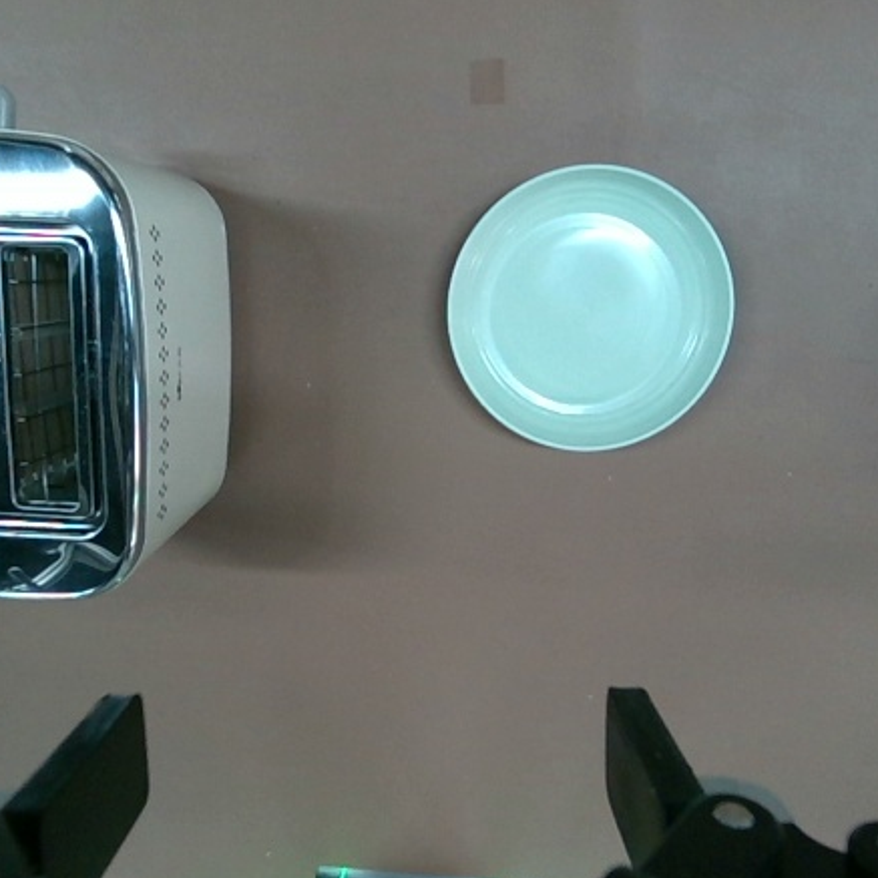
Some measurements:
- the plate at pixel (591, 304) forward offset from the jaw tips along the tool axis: 40.4 cm
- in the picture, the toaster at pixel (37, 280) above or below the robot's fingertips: above
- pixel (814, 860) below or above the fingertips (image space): below
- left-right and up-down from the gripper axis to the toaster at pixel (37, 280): 20.1 cm to the left / 11.2 cm up
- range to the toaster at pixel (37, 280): 41.5 cm
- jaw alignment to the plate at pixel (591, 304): 12.5 cm to the right / 10.6 cm up
